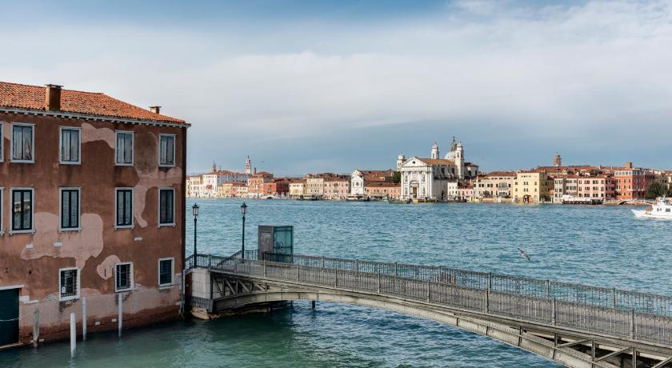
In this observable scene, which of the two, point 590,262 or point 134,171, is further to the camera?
point 590,262

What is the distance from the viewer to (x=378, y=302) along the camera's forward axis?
2269 centimetres

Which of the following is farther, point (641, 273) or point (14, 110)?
point (641, 273)

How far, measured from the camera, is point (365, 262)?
25.7 meters

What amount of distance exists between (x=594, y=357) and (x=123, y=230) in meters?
17.7

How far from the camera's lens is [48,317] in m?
23.8

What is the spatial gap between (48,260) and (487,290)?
1546 centimetres

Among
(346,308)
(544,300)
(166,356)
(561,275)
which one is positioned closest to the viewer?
(544,300)

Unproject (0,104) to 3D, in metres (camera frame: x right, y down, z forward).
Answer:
(-11.50, -2.73, 22.86)

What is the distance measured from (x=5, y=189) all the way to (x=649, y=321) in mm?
21039

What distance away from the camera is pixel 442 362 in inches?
968

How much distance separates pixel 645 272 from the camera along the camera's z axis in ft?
170

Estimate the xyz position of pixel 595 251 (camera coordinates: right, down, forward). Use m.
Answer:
(26.27, 6.84, 67.50)

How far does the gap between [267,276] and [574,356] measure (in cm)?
1221

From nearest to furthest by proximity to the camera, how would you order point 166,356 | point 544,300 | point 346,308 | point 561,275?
point 544,300 → point 166,356 → point 346,308 → point 561,275

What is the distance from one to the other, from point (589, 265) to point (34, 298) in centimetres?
4603

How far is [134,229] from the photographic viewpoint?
26.6m

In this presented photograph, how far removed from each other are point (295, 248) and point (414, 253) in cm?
1253

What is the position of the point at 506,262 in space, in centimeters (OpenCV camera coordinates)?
(1476, 684, 5794)

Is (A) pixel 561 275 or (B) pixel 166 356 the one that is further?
(A) pixel 561 275

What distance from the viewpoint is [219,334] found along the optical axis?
26625 millimetres

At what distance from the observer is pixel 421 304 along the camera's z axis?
2127cm

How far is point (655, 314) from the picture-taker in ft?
59.4
